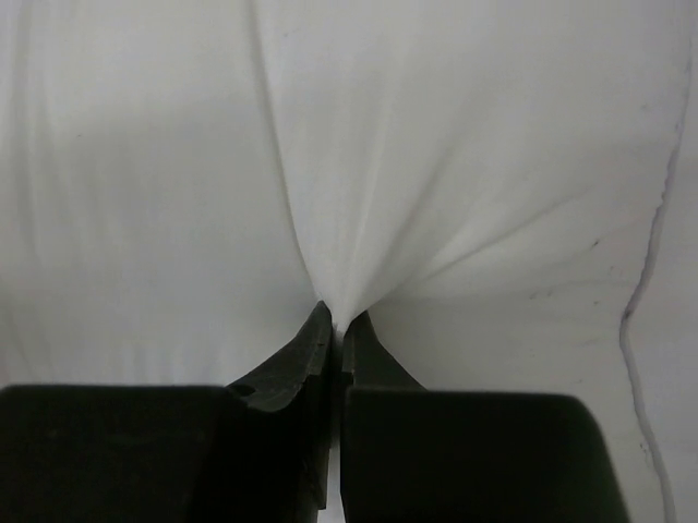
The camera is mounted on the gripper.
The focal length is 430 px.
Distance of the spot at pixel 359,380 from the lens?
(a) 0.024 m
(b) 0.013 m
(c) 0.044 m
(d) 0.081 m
d
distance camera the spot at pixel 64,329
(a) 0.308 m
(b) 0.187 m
b
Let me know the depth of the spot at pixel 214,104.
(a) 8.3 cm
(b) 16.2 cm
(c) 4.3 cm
b
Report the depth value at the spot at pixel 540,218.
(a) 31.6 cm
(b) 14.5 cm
b
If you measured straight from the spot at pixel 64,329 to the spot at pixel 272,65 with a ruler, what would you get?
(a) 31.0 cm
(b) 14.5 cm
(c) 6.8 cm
b
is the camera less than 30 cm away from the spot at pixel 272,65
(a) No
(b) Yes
b
